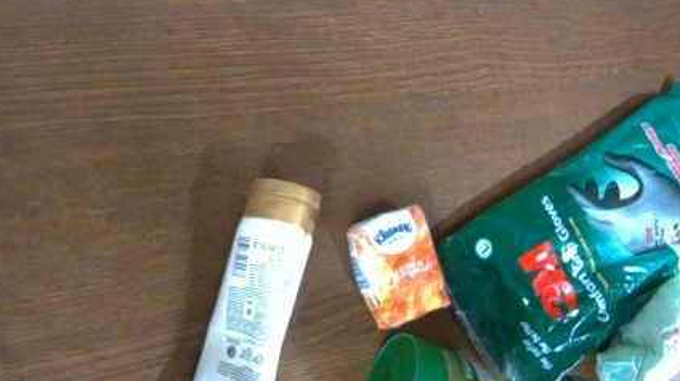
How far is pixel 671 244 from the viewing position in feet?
1.477

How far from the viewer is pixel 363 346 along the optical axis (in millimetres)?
369

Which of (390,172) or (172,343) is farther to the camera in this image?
(390,172)

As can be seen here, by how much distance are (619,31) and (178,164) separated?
403mm

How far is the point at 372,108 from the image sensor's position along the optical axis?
40.1 centimetres

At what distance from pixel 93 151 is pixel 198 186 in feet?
0.233

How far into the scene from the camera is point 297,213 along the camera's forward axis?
1.054 ft

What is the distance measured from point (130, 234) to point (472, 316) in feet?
0.821

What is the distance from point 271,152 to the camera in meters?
0.370

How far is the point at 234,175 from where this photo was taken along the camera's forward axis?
1.178 ft

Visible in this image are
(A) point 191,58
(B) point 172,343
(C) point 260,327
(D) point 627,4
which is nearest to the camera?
(C) point 260,327

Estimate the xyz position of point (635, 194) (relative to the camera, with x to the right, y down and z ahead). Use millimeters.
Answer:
(242, 4, 446)

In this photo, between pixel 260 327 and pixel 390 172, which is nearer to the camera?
pixel 260 327

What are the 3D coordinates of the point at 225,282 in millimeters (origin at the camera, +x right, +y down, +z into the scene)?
(-72, 58, 321)

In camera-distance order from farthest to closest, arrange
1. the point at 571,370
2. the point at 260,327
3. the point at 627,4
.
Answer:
the point at 627,4 > the point at 571,370 > the point at 260,327

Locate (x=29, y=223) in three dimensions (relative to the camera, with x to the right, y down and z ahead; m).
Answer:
(-0.196, 0.020, 0.312)

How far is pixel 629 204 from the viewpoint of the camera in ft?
1.451

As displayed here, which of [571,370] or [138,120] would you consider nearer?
[138,120]

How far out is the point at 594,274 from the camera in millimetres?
422

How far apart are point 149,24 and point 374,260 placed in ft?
0.733

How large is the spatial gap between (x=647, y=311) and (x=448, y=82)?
0.790 ft

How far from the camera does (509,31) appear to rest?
453mm

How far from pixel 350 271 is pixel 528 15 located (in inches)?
10.59
